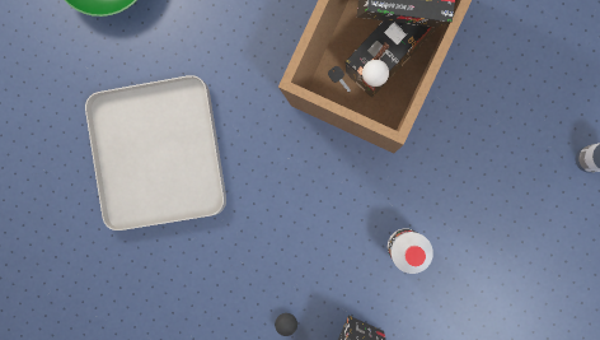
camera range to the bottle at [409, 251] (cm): 78.4
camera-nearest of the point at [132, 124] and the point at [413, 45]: point at [413, 45]
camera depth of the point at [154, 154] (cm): 97.5
